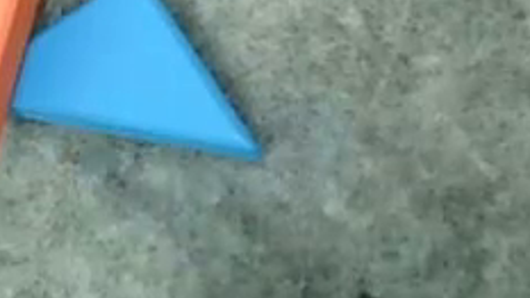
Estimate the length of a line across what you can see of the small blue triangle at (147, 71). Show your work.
Actual size: about 2.1 cm
Opposite edges: (135, 138), (160, 0)
Size in the image = sqrt((160 - 135)^2 + (138 - 0)^2) = 140 px
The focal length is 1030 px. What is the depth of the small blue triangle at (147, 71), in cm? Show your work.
Distance = focal length * actual size / size in the image = 1030 * 2.1 / 140 = 15.4 cm
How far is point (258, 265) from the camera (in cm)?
15.2
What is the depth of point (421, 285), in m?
0.15
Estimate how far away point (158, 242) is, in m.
0.15
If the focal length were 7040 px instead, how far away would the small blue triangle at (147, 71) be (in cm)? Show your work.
Distance = focal length * actual size / size in the image = 7040 * 2.1 / 140 = 105.6 cm
